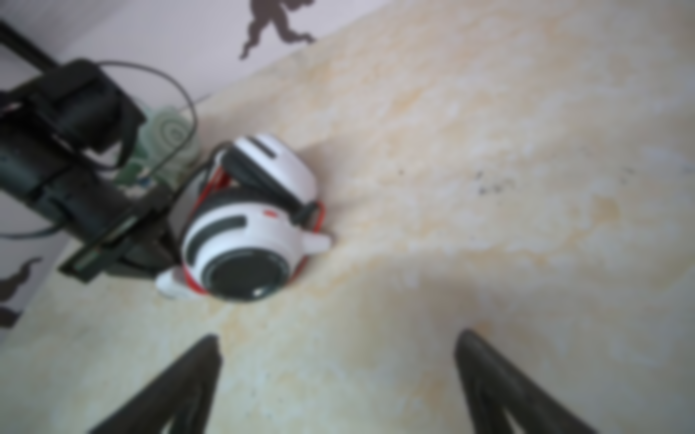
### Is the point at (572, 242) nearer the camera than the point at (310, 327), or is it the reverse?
The nearer one is the point at (572, 242).

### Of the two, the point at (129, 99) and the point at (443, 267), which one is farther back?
Looks like the point at (129, 99).

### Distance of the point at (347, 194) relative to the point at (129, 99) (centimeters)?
roughly 24.8 cm

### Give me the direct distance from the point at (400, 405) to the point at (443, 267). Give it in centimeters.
Around 9.3 cm, point to point.

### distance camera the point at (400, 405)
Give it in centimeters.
About 16.1 cm from the camera.

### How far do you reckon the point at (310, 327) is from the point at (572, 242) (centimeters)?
Somewhere around 20.3 cm.

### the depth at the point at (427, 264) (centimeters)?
Depth: 19.7 cm.

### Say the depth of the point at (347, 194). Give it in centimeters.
Roughly 26.9 cm from the viewpoint.

